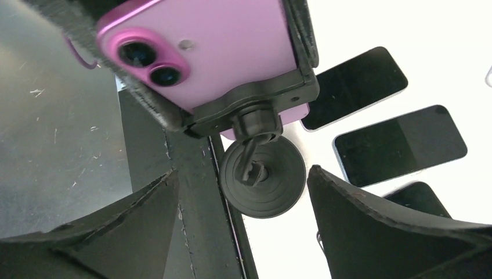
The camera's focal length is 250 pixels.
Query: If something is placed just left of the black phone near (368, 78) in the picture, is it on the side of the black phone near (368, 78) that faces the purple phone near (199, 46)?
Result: yes
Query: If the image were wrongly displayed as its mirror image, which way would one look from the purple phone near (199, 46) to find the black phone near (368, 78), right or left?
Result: left
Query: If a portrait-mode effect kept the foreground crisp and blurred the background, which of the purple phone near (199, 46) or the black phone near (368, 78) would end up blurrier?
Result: the black phone
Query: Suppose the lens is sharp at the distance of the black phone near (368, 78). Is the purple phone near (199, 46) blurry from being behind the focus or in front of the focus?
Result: in front of the focus
